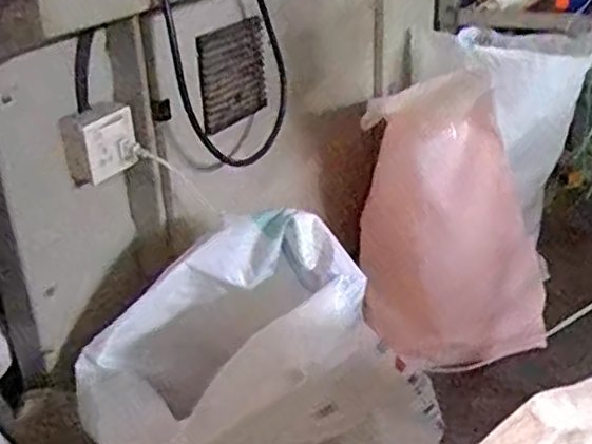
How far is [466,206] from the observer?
1244mm

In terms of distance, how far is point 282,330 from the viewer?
876 mm

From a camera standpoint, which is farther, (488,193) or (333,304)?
(488,193)

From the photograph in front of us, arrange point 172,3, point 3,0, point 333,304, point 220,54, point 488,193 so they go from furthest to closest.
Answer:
point 488,193 → point 220,54 → point 172,3 → point 333,304 → point 3,0

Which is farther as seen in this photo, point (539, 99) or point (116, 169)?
point (539, 99)

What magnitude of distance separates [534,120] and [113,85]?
0.901 m

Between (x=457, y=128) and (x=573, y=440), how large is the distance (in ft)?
2.237

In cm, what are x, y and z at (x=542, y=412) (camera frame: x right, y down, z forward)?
(18.5, 14.3, 54.0)

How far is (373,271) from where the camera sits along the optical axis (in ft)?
4.602

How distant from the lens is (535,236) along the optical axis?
5.789ft

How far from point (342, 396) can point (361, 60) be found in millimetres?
696

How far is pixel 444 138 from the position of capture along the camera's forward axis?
1.174 meters

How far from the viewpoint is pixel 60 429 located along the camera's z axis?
3.396ft

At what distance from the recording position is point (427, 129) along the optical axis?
117.5cm

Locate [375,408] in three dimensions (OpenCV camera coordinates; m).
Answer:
(0.114, 0.269, 1.039)

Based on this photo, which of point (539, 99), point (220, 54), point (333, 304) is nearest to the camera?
point (333, 304)

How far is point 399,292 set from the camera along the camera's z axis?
1379mm

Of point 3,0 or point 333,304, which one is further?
point 333,304

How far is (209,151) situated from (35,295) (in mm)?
326

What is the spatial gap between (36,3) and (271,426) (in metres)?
0.563

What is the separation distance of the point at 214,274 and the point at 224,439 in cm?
21.4

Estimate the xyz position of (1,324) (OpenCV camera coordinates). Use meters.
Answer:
(-0.455, 0.158, 1.118)

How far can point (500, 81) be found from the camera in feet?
4.658
